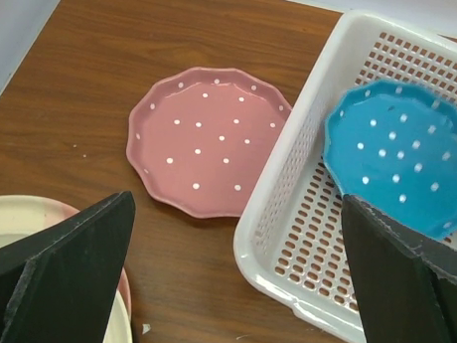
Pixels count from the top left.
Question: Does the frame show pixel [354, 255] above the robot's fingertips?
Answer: no

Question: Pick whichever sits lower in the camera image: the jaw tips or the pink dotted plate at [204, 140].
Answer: the jaw tips

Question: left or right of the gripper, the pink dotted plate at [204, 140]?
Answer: left

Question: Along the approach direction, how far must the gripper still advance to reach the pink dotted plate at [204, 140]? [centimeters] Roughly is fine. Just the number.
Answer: 21

